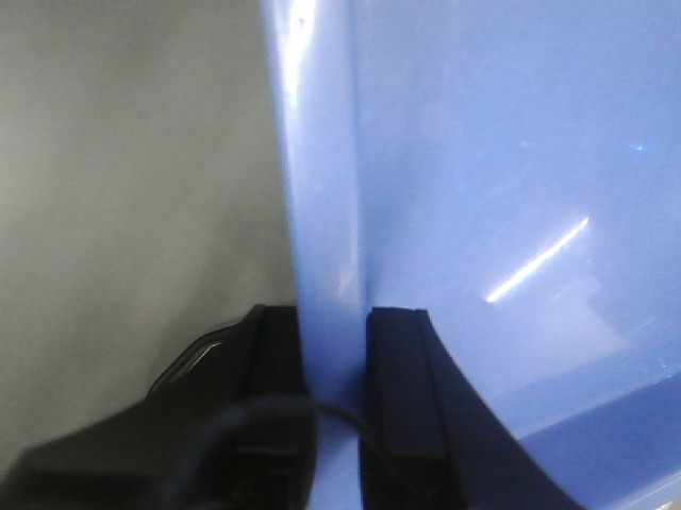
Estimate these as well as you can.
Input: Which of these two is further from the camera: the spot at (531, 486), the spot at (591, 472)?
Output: The spot at (591, 472)
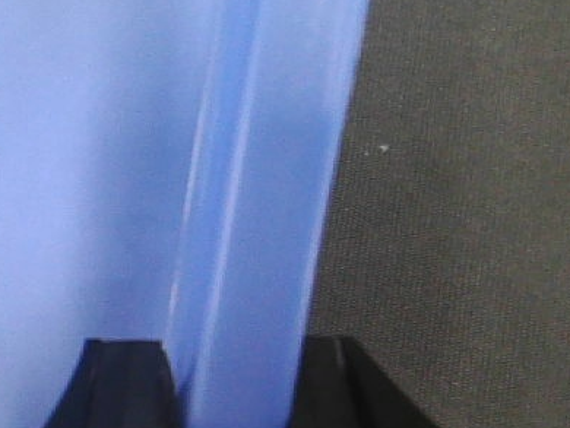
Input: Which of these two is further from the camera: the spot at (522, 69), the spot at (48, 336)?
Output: The spot at (522, 69)
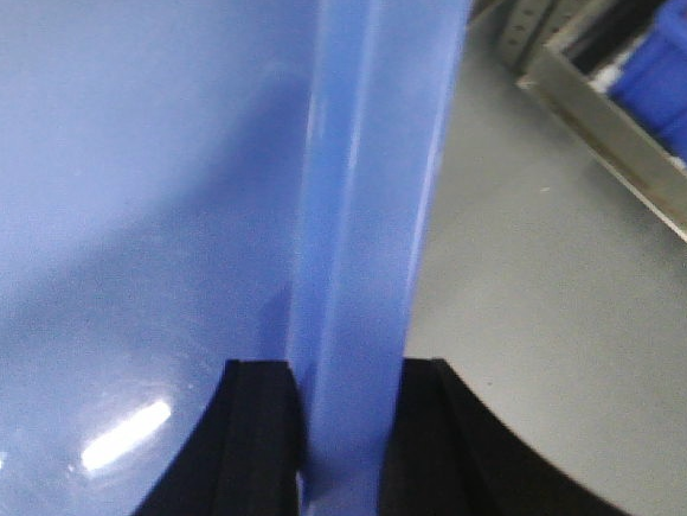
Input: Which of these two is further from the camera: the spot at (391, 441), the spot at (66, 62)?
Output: The spot at (66, 62)
